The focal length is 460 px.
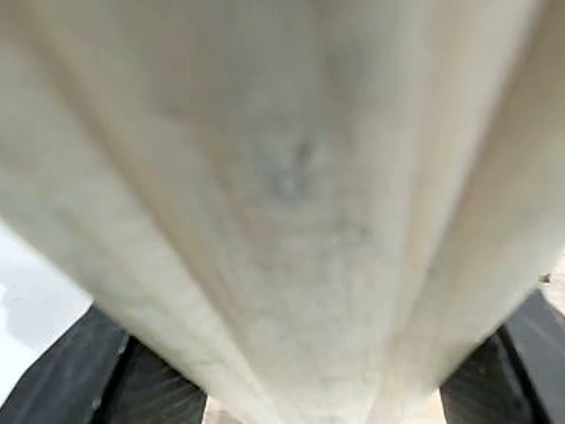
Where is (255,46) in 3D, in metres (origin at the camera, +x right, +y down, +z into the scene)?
(-0.002, -0.013, 0.036)

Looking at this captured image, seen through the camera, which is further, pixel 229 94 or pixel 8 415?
pixel 8 415

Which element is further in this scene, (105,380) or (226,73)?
(105,380)

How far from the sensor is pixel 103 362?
0.210 ft

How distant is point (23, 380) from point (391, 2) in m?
0.065

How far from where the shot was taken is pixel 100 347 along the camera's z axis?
0.066 meters

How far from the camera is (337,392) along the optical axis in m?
0.073

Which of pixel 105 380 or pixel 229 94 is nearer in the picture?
pixel 229 94

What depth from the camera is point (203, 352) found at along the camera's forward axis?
68 mm

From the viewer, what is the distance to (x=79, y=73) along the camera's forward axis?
0.040 metres

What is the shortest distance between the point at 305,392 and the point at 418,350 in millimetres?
20

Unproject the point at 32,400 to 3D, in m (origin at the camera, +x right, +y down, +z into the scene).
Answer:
(-0.032, 0.024, 0.063)

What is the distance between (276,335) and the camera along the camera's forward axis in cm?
6.3

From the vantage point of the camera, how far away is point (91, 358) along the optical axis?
0.065m

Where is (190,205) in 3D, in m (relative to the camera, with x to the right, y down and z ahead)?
(-0.009, -0.001, 0.049)

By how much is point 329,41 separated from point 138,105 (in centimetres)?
1.8

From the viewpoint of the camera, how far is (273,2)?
0.034 meters

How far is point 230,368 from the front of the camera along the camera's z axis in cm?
7.1

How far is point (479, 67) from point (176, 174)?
2.9 cm

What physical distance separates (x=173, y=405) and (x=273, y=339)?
2.1 centimetres
